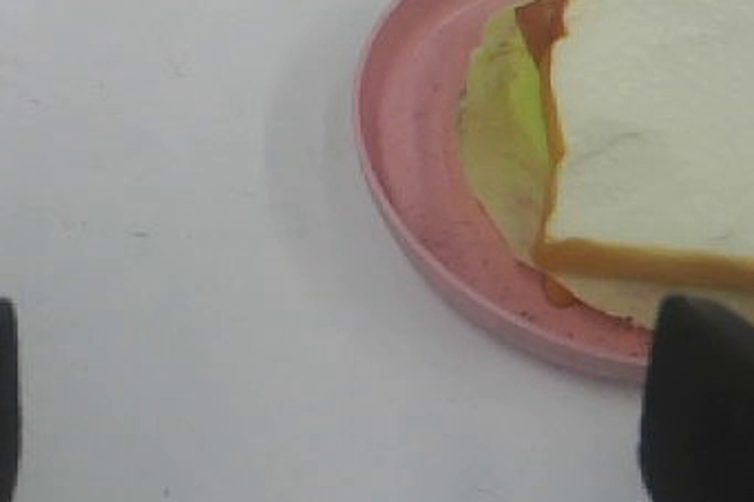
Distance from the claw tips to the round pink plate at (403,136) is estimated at three hundred twenty-two millimetres.
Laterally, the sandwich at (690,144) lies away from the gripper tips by one hundred twenty-eight millimetres right.
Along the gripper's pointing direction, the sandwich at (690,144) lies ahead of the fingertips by two hundred forty-eight millimetres.
